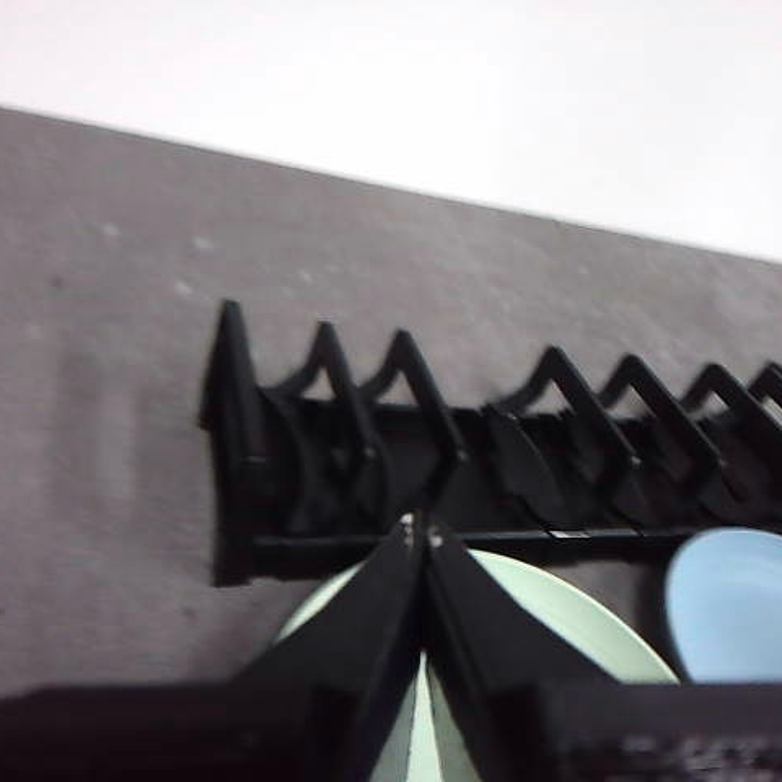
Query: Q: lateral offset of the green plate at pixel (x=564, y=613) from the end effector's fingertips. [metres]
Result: Close to 0.069 m to the right.
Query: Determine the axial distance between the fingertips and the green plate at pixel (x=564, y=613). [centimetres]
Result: About 19.8 cm.
